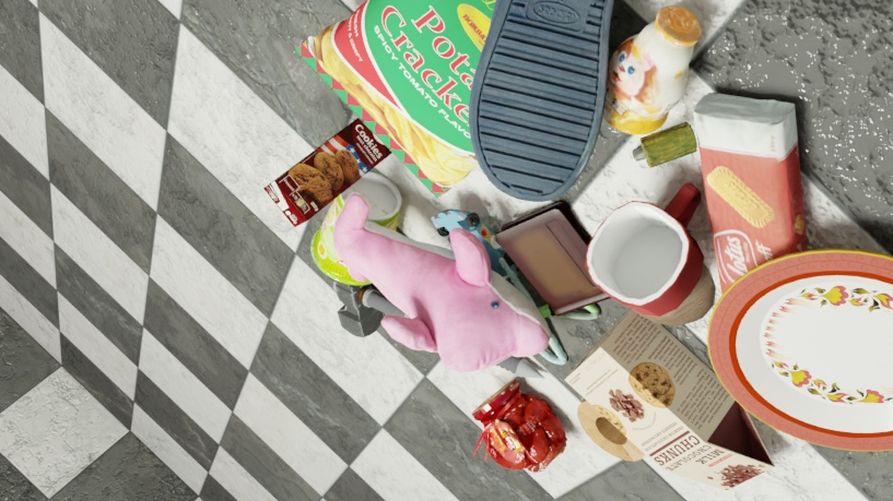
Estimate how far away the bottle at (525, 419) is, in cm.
122.8
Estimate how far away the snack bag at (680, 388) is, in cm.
102.5
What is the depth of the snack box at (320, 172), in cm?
105.5
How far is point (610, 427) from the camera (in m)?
1.13
